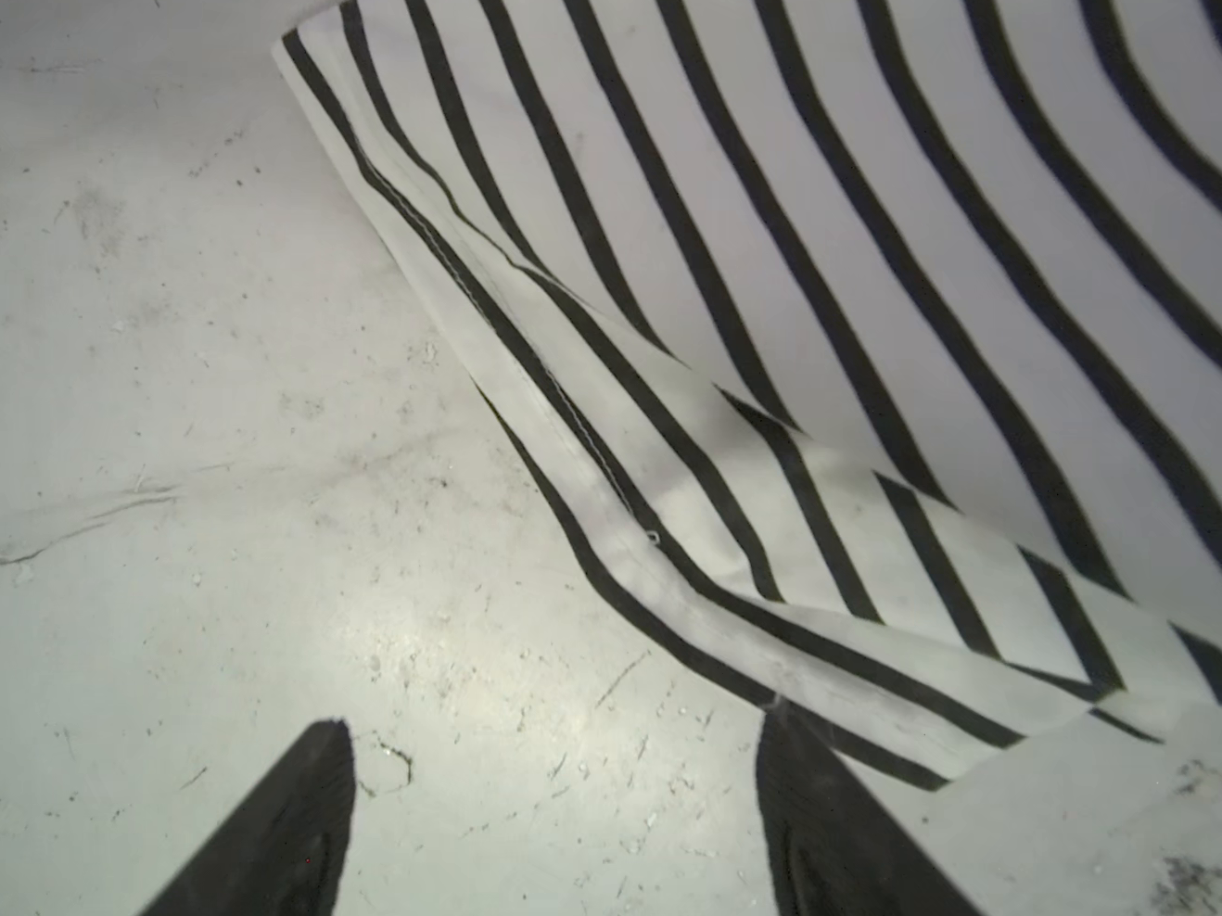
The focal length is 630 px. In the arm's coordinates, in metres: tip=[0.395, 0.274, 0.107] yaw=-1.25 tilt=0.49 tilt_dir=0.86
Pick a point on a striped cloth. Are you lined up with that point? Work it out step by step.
Striped cloth: pixel (901, 199)
Where the gripper would land: (621, 570)
Error right in the picture ≈ 0.067 m
Error up in the picture ≈ 0.091 m
Picture right, in the arm's axes = (cos(yaw), sin(yaw)) = (cos(-1.25), sin(-1.25)) = (0.315, -0.949)
Picture up, in the arm's axes = (-sin(yaw), cos(yaw)) = (0.949, 0.315)
Move = error right * picture right + error up * picture up = 0.067 * (0.315, -0.949) + 0.091 * (0.949, 0.315) = (0.107, -0.035) m
New position = tip + move = (0.395, 0.274) + (0.107, -0.035) = (0.502, 0.239) m
Distance to move = sqrt(0.107^2 + (-0.035)^2) = 0.113 m
Lined up (within 0.02 m)? 0.113 >= 0.02, so no
